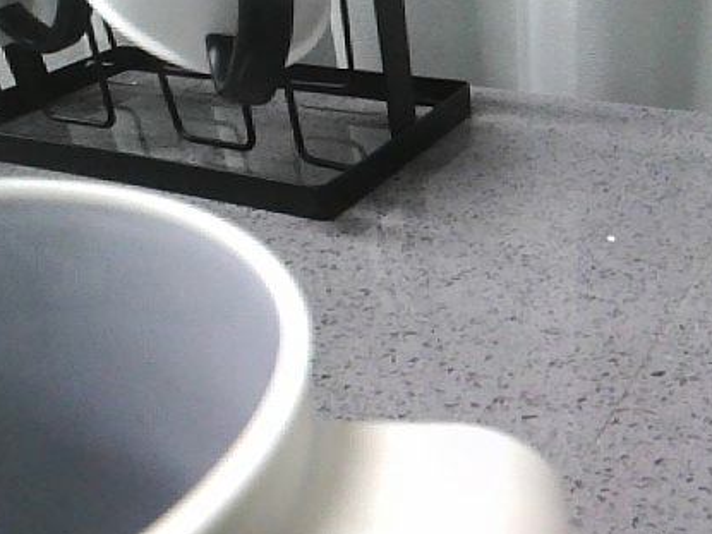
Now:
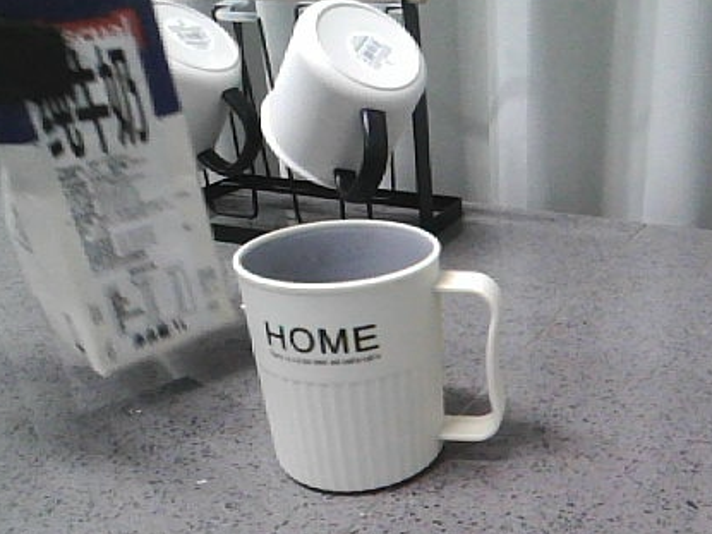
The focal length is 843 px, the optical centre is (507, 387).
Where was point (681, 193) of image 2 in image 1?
out of view
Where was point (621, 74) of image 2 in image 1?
out of view
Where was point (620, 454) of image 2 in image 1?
out of view
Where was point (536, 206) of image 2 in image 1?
[591, 95]
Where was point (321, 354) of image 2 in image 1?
out of view
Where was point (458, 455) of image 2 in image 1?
out of view
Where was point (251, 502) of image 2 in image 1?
out of view
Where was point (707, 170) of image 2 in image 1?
out of view
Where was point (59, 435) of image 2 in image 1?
out of view
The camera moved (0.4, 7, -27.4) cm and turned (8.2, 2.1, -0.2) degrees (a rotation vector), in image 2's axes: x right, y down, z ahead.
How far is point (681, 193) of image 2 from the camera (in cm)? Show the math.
Match in image 1: out of view, so can't triangulate
Estimated depth: about 70.4 cm
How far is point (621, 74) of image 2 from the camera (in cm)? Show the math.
Match in image 1: out of view, so can't triangulate
Estimated depth: about 69.5 cm
